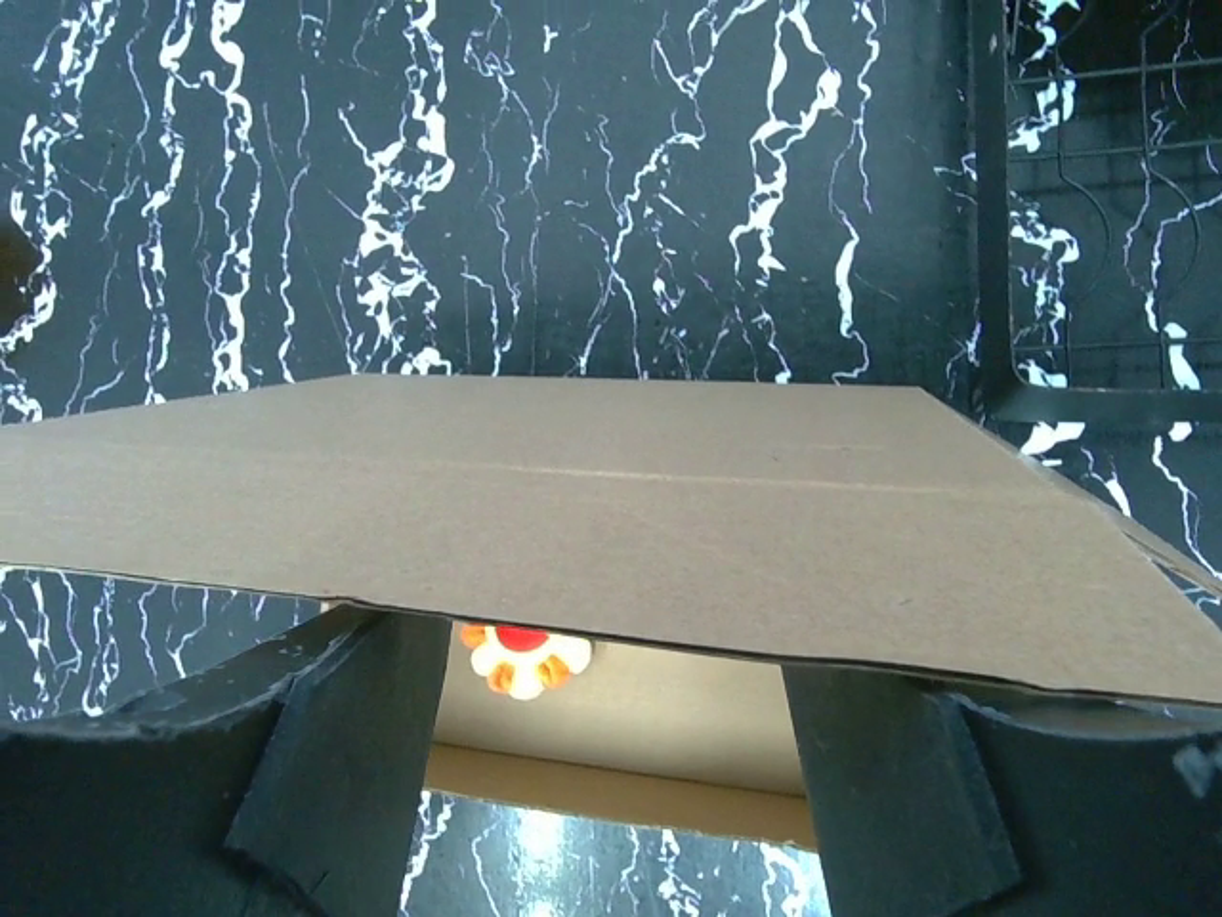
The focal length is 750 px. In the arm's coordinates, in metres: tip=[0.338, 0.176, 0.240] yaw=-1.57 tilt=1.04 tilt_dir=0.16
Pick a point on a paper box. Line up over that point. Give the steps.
Paper box: pixel (718, 530)
Where the gripper would land: (609, 564)
Gap right in the picture: about 0.026 m
Gap up in the picture: about 0.005 m
Picture right, in the arm's axes = (cos(yaw), sin(yaw)) = (cos(-1.57), sin(-1.57)) = (0.001, -1.000)
Picture up, in the arm's axes = (-sin(yaw), cos(yaw)) = (1.000, 0.001)
Move = gap right * picture right + gap up * picture up = 0.026 * (0.001, -1.000) + 0.005 * (1.000, 0.001) = (0.005, -0.026) m
Target = tip + move = (0.338, 0.176) + (0.005, -0.026) = (0.343, 0.150) m
Distance to move = sqrt(0.005^2 + (-0.026)^2) = 0.026 m
Already lined up (within 0.02 m)? 0.026 >= 0.02, so no
